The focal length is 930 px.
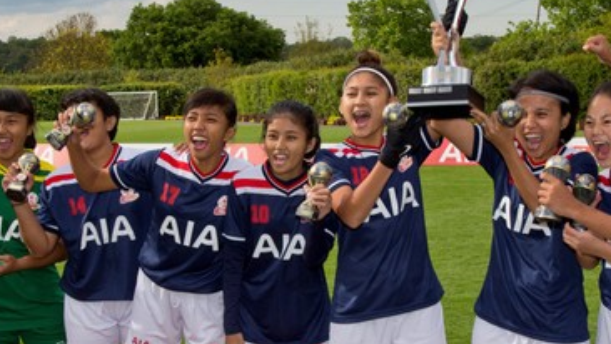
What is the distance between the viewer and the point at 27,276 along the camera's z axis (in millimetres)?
5200

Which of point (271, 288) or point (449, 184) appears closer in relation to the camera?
point (271, 288)

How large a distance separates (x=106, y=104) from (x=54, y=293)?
1106mm

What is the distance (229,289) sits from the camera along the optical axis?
4.63 metres

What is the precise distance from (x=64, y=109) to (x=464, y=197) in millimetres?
11259

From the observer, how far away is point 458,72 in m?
3.58

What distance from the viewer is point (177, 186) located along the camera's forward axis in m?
4.92

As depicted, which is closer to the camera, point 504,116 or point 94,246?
point 504,116

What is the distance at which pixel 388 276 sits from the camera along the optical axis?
174 inches

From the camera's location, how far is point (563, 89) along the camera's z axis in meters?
4.33

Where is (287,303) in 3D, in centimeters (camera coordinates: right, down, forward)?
(-9, 66, 470)

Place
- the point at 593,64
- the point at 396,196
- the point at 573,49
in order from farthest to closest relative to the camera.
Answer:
the point at 573,49, the point at 593,64, the point at 396,196

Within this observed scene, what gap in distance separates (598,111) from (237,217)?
1.81 meters

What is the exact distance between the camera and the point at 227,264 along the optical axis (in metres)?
4.65

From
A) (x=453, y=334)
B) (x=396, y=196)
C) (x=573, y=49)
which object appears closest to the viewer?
(x=396, y=196)

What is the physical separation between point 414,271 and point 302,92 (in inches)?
1456

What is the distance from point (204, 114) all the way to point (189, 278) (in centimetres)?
86

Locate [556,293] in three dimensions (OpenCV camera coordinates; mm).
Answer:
(1139, 548, 4195)

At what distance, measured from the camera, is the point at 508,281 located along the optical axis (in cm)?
428

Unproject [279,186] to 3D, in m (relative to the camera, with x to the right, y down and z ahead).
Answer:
(-0.13, 0.07, 4.71)

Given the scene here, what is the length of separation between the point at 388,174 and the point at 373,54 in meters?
0.77

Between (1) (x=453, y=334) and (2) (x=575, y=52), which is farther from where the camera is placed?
(2) (x=575, y=52)

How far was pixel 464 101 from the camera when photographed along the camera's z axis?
3.45 m
